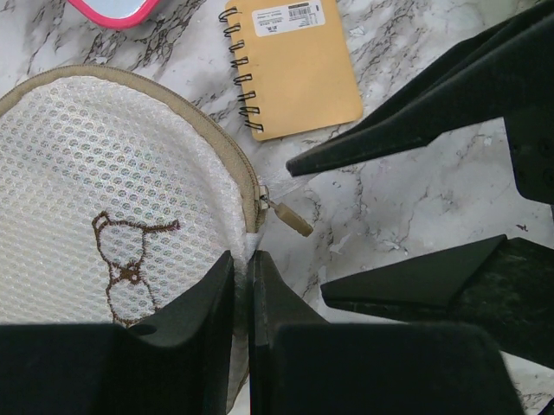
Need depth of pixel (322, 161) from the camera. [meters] 0.116
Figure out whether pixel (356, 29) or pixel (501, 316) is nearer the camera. pixel (501, 316)
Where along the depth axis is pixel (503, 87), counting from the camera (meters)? 0.081
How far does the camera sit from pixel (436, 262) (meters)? 0.135
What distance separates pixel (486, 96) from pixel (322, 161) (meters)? 0.047
